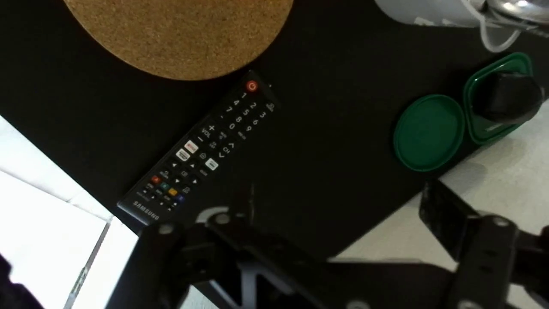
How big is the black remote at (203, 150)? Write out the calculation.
Actual size ≈ 16.7 cm
Edges: (136, 218), (268, 86)
Size in pixels = sqrt((268 - 136)^2 + (218 - 86)^2) = 187 px
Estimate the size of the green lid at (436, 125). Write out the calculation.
Actual size ≈ 8.6 cm
Edges: (401, 161), (457, 104)
Size in pixels = sqrt((457 - 401)^2 + (161 - 104)^2) = 80 px
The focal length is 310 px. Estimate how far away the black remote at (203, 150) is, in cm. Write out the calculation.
Distance = focal length * actual size / size in pixels = 310 * 16.7 / 187 = 27.7 cm
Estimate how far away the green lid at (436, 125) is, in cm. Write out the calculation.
Distance = focal length * actual size / size in pixels = 310 * 8.6 / 80 = 33.3 cm
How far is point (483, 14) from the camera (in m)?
0.196
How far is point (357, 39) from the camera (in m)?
0.295
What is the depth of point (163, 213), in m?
0.288
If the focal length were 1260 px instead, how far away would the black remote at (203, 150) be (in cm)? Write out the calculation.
Distance = focal length * actual size / size in pixels = 1260 * 16.7 / 187 = 112.5 cm
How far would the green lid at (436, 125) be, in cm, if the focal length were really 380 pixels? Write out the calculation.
Distance = focal length * actual size / size in pixels = 380 * 8.6 / 80 = 40.9 cm
